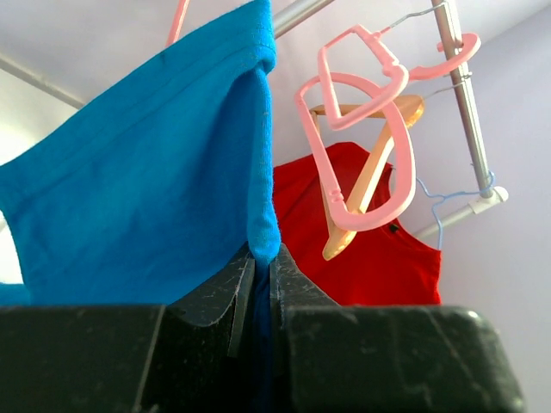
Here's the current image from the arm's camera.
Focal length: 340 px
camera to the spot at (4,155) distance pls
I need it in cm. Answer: 39.0 centimeters
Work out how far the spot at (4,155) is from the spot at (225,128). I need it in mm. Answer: 387 millimeters
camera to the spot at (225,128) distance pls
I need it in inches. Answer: 5.6 inches
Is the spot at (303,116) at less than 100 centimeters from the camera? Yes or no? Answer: yes
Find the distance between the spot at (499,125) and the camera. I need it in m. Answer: 0.671 meters
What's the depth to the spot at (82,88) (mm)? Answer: 550 millimeters
